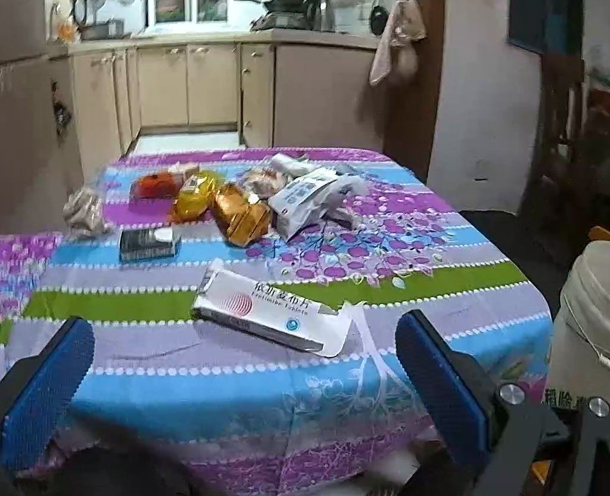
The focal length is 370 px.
Could you estimate how far pixel (333, 218) is from the camera? In millimetres, please.
Answer: 516 mm
In this picture, how far from the camera is pixel (450, 218)? In millimetres, please.
Answer: 553 mm
Which of pixel (5, 387) or pixel (323, 337) is the shorter distance from the camera?
Answer: pixel (5, 387)
Pixel (361, 300) nearer to the lens than pixel (298, 411)? Answer yes or no.
Answer: no
